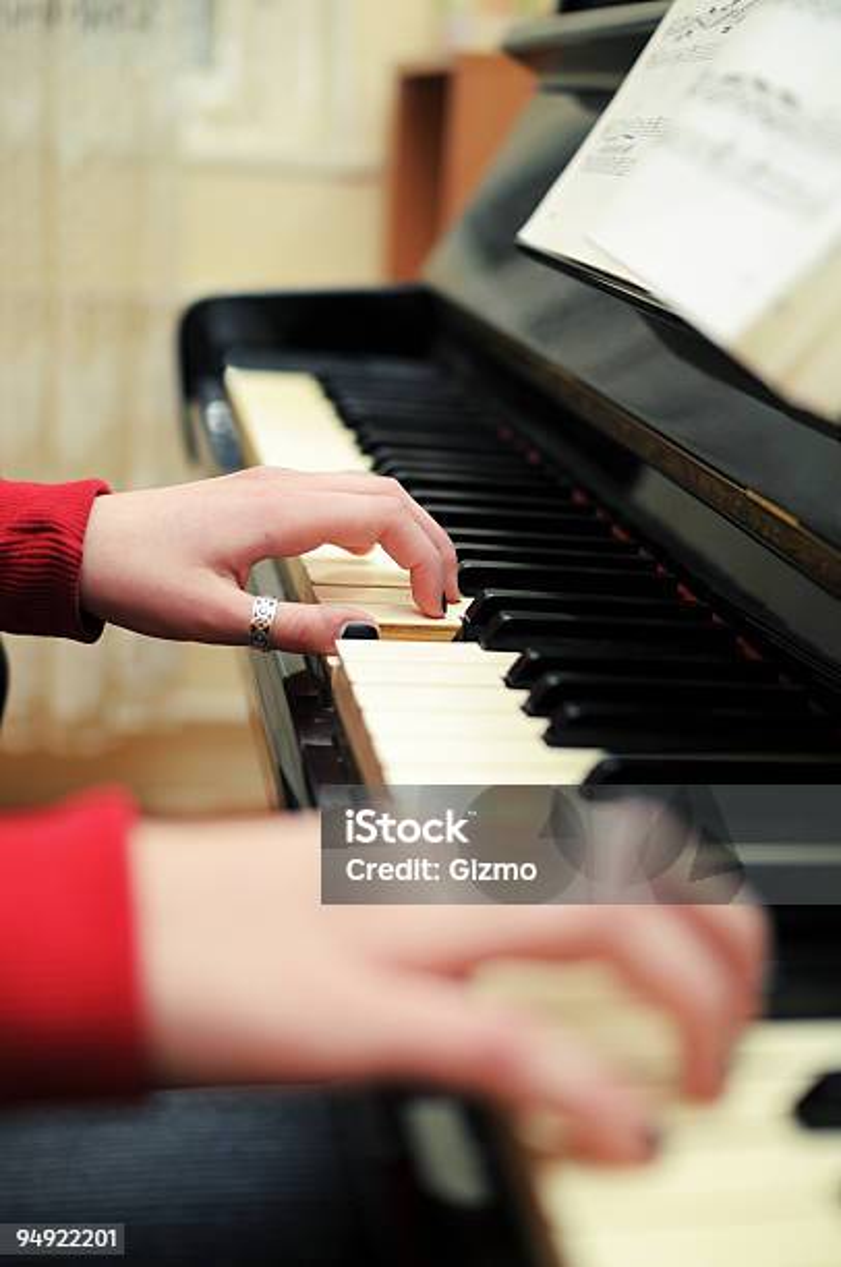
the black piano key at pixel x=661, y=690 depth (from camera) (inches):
25.3
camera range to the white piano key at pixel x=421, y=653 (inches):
26.9
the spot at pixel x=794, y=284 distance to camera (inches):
20.8
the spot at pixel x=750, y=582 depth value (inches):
28.1
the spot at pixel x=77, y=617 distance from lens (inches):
32.2
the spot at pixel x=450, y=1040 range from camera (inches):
16.3
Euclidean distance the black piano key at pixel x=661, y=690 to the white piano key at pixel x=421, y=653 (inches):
3.3
